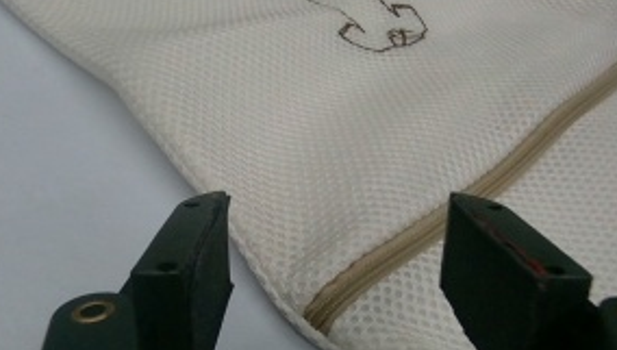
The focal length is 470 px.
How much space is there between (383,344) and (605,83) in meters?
0.21

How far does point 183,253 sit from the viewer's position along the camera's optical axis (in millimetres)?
74

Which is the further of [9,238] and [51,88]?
[51,88]

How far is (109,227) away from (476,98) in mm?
175

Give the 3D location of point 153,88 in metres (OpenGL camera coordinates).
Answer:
(-0.066, 0.036, -0.199)

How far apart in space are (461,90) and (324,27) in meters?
0.08

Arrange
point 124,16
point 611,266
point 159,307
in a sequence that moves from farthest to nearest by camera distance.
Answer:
point 124,16 > point 611,266 > point 159,307

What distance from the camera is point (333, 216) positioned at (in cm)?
17.1

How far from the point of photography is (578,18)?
0.31 m

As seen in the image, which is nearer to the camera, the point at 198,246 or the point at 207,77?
the point at 198,246

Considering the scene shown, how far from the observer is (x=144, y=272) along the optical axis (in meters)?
0.07

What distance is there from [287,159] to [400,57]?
10.0 centimetres

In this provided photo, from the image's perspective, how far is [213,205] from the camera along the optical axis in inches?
3.66

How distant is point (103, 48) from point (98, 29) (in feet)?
0.07

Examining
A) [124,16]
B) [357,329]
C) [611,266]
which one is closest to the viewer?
[357,329]

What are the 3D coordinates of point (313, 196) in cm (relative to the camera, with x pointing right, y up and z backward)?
(0.2, -0.8, -17.8)

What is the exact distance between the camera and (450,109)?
0.23 metres

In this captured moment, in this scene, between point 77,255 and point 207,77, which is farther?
point 207,77

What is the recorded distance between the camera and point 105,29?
0.751ft

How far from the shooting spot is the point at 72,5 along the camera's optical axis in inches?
9.40

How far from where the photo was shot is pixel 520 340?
7.2 cm

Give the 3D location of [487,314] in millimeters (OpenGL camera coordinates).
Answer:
(31, -24, -82)
